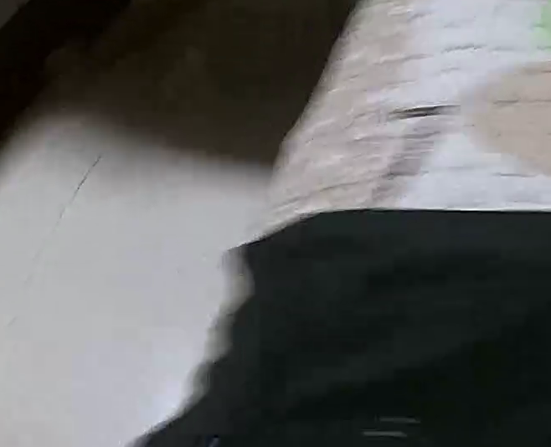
[INFO] sensor-to-spot at column 247, row 413 distance (m): 0.135
[INFO] sensor-to-spot at column 206, row 339 distance (m): 0.566
[INFO] sensor-to-spot at column 308, row 10 distance (m): 0.995
[INFO] sensor-to-spot at column 120, row 335 distance (m): 0.596
